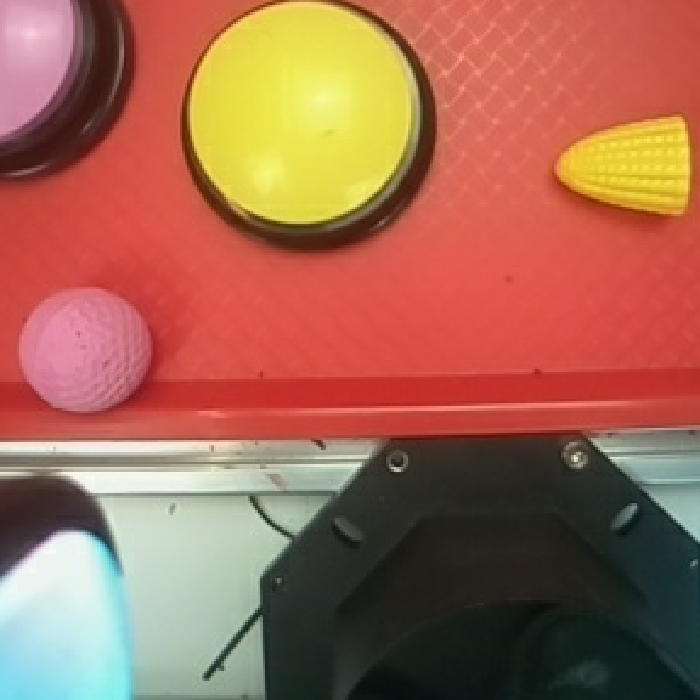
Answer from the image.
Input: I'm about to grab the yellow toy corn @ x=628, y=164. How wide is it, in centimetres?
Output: Approximately 2.9 centimetres.
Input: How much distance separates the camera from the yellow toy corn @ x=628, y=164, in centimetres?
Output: Approximately 26.6 centimetres.
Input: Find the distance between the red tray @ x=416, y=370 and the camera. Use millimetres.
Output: Approximately 286 millimetres.
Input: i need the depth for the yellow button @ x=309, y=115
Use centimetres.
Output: Approximately 25.3 centimetres.
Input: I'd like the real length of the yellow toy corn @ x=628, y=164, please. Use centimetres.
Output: Approximately 4.6 centimetres.
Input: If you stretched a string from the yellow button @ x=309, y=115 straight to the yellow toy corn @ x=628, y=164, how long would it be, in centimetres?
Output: Approximately 10.6 centimetres.
